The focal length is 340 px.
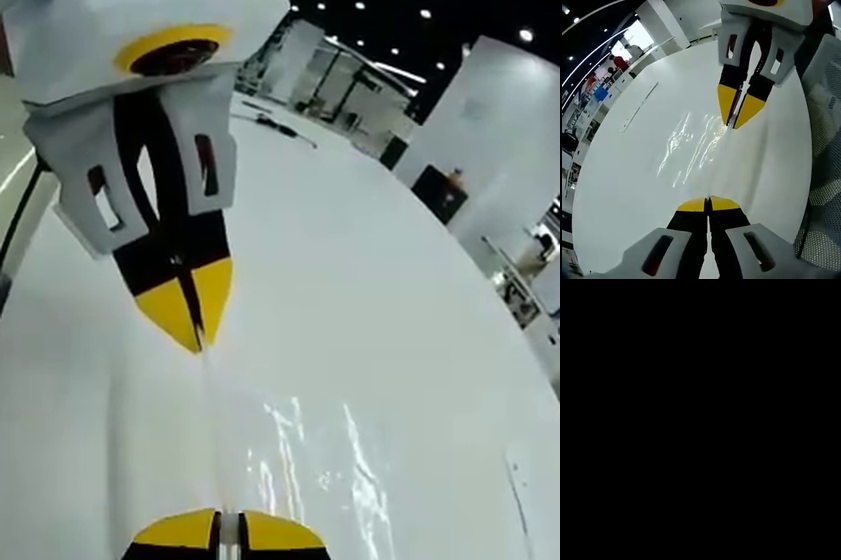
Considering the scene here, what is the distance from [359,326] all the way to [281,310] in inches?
4.12

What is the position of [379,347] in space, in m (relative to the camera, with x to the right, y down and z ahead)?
(0.117, 0.074, 0.374)

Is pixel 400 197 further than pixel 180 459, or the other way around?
pixel 400 197

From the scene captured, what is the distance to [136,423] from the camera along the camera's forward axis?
18.1 cm

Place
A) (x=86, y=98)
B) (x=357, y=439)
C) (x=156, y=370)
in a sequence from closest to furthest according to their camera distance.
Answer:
(x=86, y=98), (x=156, y=370), (x=357, y=439)

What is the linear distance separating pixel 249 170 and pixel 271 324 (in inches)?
14.79

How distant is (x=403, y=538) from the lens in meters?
0.204

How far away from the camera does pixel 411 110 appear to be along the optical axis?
9.391 ft

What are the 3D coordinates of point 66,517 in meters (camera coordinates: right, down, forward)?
(-0.109, 0.122, 0.118)

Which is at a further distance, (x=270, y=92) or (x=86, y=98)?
(x=270, y=92)

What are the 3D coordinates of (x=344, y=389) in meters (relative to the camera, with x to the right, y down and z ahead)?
(0.061, 0.098, 0.296)

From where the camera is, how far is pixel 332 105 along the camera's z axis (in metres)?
5.664

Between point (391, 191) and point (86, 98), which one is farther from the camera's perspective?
point (391, 191)

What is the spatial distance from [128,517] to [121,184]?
0.548ft

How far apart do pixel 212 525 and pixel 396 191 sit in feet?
4.165

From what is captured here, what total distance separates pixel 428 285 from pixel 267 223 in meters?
0.356

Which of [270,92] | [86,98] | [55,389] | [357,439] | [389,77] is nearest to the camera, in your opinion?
[86,98]

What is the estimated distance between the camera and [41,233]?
257mm

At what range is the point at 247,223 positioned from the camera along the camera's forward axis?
17.08 inches

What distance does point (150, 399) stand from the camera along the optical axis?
0.199 m

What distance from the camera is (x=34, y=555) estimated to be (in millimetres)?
92

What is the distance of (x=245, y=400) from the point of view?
23.5 cm

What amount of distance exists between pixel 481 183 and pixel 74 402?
2.721 metres
